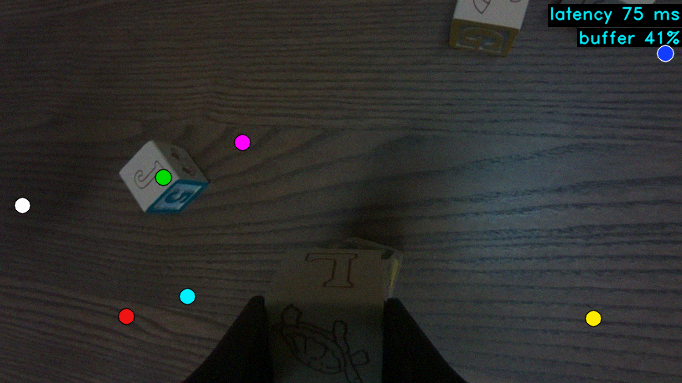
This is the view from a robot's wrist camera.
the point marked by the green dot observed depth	19.0 centimeters
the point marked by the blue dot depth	16.0 centimeters
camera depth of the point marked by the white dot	25.8 centimeters
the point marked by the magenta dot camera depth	21.4 centimeters
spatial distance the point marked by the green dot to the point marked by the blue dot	25.7 centimeters
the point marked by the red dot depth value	22.8 centimeters
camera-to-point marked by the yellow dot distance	16.1 centimeters
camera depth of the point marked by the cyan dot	21.7 centimeters
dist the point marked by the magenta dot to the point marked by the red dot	14.1 centimeters
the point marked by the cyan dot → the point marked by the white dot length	15.8 centimeters
